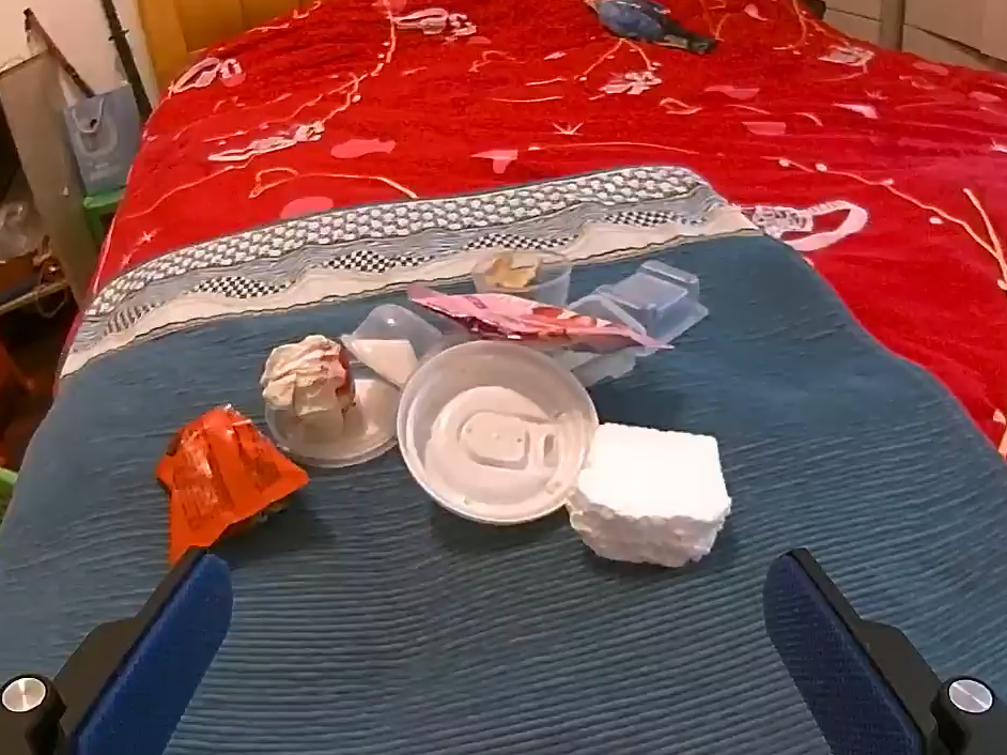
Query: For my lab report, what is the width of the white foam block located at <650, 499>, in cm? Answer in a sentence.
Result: Measured across, the white foam block located at <650, 499> comes to 6.4 cm.
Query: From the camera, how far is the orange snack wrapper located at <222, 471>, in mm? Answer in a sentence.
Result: The camera is separated from the orange snack wrapper located at <222, 471> by 317 mm.
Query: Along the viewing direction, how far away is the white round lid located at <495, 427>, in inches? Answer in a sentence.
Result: From the lens, the white round lid located at <495, 427> is about 12.6 in away.
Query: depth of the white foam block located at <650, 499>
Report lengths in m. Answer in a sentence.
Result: The camera is separated from the white foam block located at <650, 499> by 0.254 m.
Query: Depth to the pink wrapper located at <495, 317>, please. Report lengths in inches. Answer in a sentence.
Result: The estimated depth of the pink wrapper located at <495, 317> from the camera is 13.6 in.
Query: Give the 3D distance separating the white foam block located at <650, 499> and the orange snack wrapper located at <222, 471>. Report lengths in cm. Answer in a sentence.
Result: A string stretched from the white foam block located at <650, 499> to the orange snack wrapper located at <222, 471> would measure 21.2 cm.
